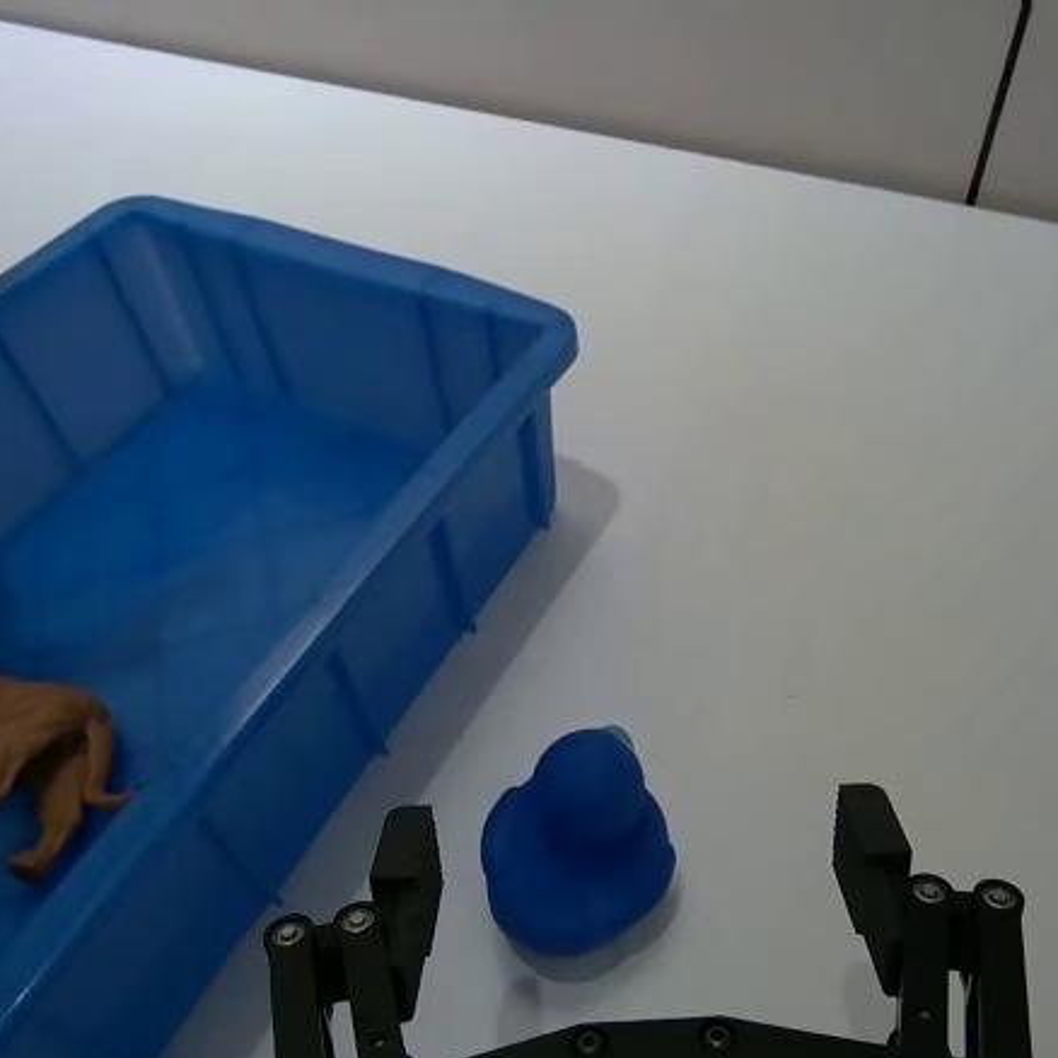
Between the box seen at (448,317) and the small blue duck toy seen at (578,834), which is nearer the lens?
The small blue duck toy is closer to the camera.
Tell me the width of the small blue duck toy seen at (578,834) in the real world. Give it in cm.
roughly 4.7 cm
